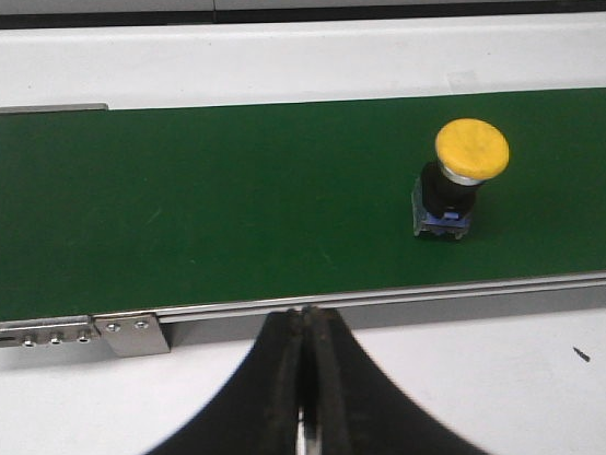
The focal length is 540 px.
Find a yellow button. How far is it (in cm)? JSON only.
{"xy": [472, 148], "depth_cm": 28.0}
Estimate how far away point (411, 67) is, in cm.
51.0
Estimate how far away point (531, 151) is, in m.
0.380
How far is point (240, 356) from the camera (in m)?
0.366
